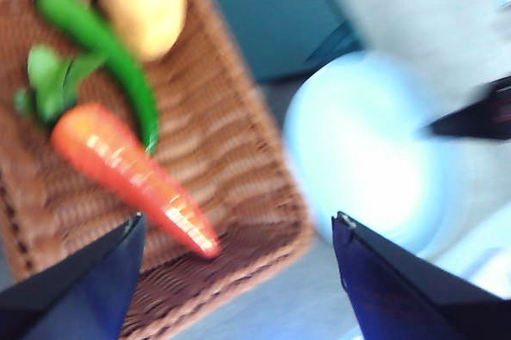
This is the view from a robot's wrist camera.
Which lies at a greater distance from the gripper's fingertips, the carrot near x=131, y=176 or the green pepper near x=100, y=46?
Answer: green pepper
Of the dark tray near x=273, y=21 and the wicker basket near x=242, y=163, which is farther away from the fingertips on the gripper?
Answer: dark tray
